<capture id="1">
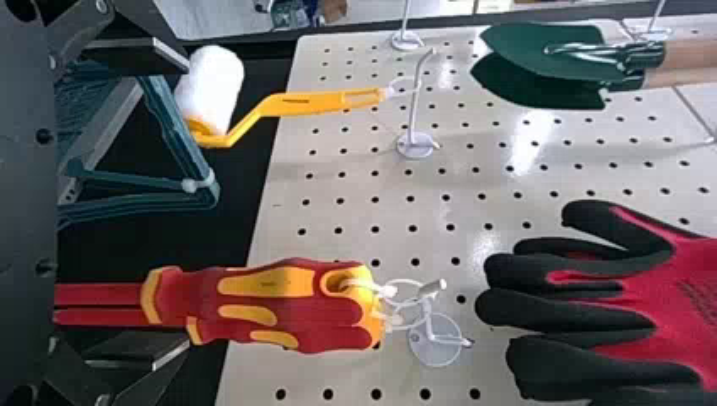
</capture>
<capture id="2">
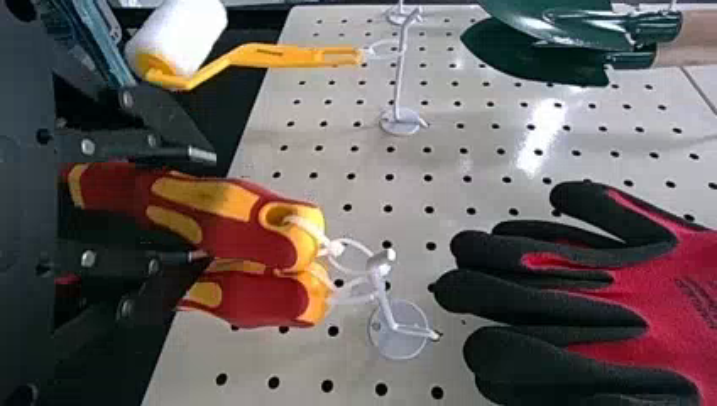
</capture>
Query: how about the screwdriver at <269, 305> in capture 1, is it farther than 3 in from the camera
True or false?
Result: True.
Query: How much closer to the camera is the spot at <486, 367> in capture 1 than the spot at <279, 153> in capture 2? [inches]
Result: 3.0 in.
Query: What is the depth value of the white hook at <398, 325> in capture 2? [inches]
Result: Around 8.1 in.
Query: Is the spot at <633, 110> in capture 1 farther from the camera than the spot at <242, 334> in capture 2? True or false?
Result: True.
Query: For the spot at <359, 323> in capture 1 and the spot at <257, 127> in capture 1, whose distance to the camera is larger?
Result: The spot at <257, 127> in capture 1.
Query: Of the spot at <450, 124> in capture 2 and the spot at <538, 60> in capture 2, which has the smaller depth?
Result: The spot at <538, 60> in capture 2.
